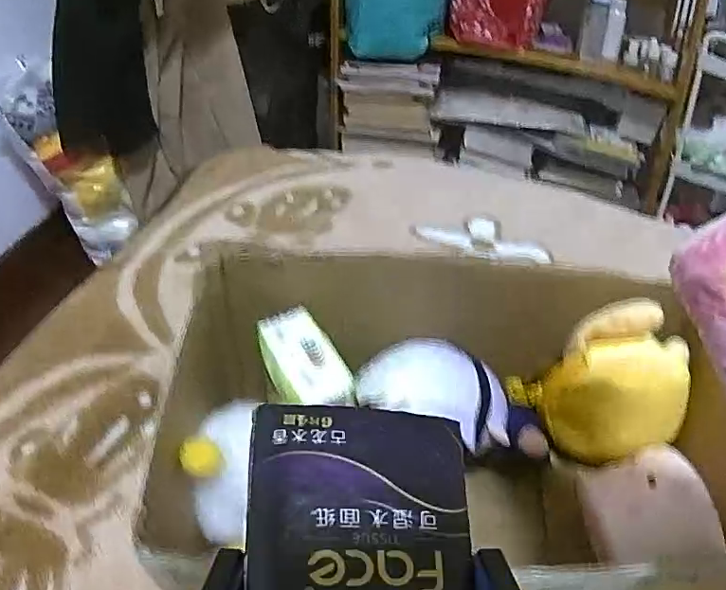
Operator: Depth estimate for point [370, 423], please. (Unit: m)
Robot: 0.118 m
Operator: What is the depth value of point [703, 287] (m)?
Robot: 0.126 m
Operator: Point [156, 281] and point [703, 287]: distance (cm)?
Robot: 40.3 cm
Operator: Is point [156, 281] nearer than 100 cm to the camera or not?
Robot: yes
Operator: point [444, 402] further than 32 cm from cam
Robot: no
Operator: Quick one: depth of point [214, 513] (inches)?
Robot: 8.4 in
